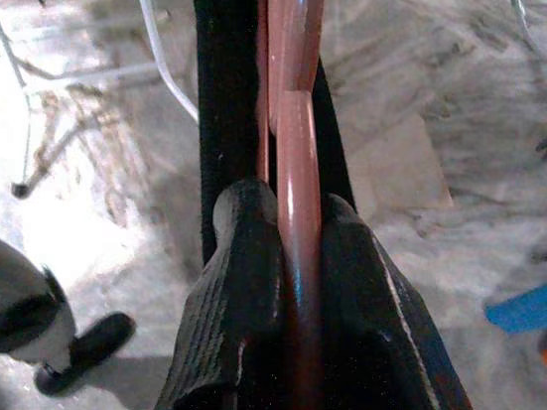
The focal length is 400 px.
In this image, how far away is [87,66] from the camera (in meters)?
1.16

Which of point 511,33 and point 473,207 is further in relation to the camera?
point 511,33

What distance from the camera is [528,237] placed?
98.9 centimetres

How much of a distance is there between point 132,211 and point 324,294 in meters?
0.92

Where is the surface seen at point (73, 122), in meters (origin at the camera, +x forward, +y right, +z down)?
(1.049, -0.527, -0.217)

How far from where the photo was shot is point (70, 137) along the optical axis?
3.356 ft

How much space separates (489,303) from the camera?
897 millimetres

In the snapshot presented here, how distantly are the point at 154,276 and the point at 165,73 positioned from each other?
51.4 centimetres

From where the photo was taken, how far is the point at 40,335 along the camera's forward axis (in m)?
0.47

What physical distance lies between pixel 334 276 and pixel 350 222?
14 millimetres

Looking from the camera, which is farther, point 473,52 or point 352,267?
point 473,52

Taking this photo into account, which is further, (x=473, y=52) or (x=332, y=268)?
(x=473, y=52)

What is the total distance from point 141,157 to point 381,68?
0.79m

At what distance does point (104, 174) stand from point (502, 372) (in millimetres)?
980

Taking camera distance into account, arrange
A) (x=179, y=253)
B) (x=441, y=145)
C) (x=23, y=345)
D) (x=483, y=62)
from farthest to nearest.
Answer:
(x=483, y=62), (x=441, y=145), (x=179, y=253), (x=23, y=345)

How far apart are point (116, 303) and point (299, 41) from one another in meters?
0.83

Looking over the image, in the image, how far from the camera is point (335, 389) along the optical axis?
0.06 m

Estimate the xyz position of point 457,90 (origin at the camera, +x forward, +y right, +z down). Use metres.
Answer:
(1.251, 0.562, -0.350)

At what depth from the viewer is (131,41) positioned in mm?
1235

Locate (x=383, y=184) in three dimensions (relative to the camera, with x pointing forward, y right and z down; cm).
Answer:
(102.8, 27.7, -5.2)

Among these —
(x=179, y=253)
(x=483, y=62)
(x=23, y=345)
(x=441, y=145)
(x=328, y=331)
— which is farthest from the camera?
(x=483, y=62)

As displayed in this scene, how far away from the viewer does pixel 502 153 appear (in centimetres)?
112.6

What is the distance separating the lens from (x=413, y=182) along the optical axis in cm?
104.2
